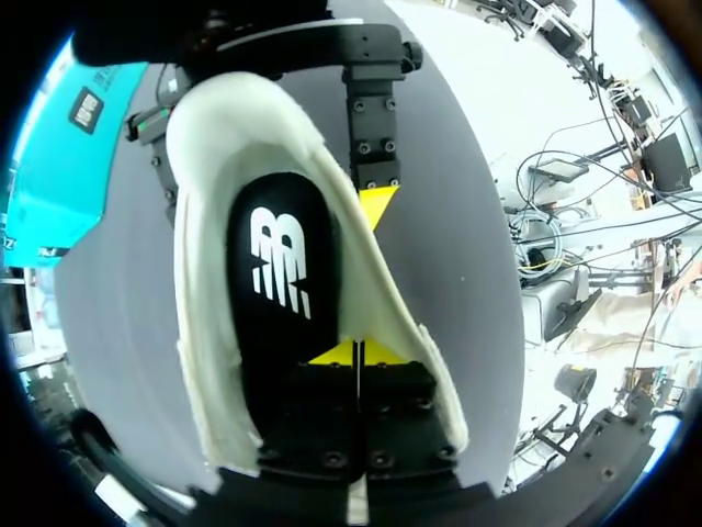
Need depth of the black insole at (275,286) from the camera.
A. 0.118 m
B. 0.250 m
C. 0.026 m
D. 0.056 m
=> A
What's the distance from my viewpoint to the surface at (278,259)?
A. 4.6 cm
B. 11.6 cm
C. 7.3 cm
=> B
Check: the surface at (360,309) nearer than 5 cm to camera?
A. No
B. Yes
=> A
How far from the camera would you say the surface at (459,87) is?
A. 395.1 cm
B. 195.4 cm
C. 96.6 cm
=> C
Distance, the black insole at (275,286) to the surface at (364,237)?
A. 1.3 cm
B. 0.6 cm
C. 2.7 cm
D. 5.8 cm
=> D
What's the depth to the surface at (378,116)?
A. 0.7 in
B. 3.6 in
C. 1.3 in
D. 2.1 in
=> B
